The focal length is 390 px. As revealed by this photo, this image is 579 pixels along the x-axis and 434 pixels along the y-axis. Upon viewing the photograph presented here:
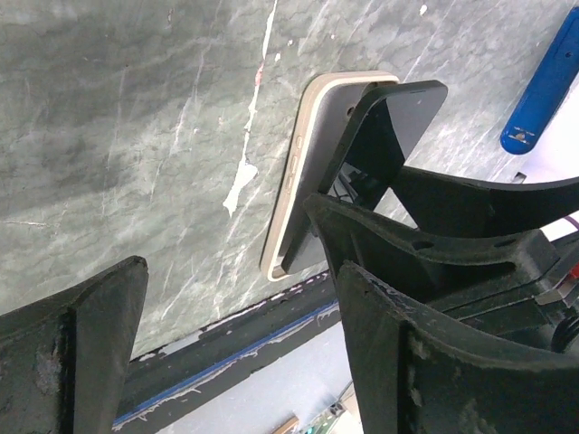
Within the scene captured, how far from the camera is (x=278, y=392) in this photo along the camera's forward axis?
0.505 meters

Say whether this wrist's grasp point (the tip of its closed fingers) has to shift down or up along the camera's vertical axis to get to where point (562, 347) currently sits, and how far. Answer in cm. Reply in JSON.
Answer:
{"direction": "down", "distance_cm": 3.5}

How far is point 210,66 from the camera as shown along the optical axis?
16.2 centimetres

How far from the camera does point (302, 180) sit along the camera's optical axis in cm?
23.9

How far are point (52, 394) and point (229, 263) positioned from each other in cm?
18.1

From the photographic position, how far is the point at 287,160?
235 mm

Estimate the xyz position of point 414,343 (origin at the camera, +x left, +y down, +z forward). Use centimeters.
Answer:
(-2.5, 2.5, 7.9)

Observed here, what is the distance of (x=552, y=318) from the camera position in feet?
0.478

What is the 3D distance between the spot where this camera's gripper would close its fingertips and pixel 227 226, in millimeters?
88

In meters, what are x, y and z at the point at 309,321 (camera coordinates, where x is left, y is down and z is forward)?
(-0.020, 0.109, 0.410)

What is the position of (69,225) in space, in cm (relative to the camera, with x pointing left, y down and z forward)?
(9.4, 0.4, 15.9)

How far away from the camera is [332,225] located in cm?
21.7

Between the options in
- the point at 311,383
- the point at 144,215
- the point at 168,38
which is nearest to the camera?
the point at 168,38

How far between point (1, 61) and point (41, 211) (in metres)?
0.059

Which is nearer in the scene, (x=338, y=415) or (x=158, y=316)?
(x=158, y=316)

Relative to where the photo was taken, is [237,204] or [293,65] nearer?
[293,65]

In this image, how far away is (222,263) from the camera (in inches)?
9.95

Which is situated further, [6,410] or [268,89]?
[268,89]

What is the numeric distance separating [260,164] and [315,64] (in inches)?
2.36

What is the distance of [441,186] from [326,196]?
79mm

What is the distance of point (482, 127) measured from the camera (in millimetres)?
427

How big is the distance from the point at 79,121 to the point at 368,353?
0.126 metres

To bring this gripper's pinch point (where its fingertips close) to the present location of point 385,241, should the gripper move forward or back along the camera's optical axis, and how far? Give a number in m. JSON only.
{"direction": "forward", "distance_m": 0.040}

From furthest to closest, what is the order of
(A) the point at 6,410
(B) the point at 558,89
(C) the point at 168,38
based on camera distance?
(B) the point at 558,89 → (C) the point at 168,38 → (A) the point at 6,410

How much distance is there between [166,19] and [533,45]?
38.2 cm

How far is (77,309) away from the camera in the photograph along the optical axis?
0.088m

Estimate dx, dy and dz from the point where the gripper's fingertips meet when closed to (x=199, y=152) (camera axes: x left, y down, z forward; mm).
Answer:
(25, -49, 37)
